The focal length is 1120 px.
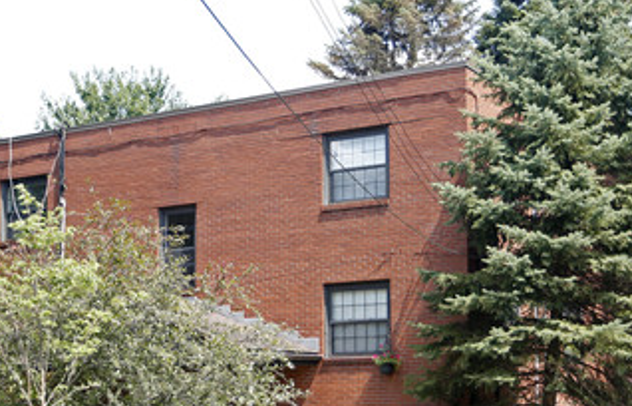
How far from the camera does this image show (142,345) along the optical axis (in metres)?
16.1

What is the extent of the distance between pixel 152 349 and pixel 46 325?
294 cm

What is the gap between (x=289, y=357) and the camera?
72.5 ft

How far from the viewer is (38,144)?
27.3 meters

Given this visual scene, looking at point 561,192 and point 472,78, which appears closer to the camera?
point 561,192

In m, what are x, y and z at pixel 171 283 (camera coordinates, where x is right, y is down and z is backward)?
(-2.16, 1.20, -16.70)

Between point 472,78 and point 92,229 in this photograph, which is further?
point 472,78

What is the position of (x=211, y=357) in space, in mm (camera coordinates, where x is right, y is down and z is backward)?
(-1575, 2324, -16833)

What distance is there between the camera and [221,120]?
24.7 m

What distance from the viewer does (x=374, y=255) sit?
73.6 ft

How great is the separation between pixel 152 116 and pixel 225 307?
511 centimetres

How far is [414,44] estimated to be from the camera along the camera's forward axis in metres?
50.8

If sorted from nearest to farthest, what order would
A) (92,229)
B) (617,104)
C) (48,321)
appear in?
(48,321) < (92,229) < (617,104)

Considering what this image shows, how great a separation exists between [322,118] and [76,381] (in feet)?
29.9

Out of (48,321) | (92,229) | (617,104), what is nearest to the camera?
(48,321)

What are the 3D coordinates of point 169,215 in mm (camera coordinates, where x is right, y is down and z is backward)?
(-3316, 293, -25371)

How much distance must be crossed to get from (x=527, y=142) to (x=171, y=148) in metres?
8.79

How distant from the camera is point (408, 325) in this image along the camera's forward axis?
71.5 ft

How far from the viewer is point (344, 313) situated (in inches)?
896

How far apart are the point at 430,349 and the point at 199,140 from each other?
786 cm

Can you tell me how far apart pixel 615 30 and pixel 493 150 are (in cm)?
310

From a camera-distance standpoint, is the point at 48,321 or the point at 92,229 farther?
the point at 92,229

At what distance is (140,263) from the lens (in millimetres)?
16601
